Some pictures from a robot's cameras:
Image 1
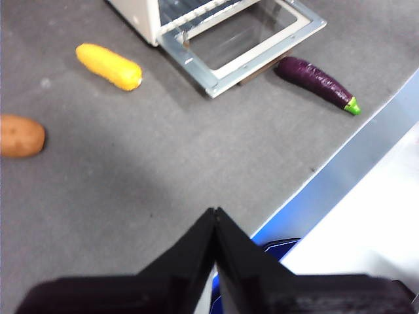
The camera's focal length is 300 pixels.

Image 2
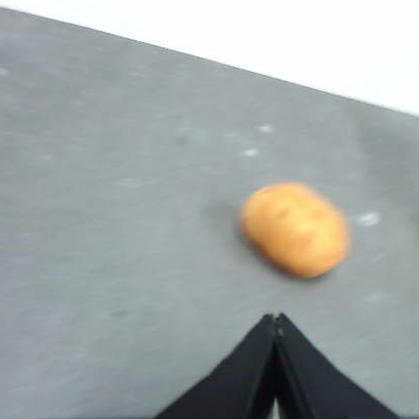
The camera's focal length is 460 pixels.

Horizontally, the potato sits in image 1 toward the left.
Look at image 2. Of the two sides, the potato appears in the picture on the right.
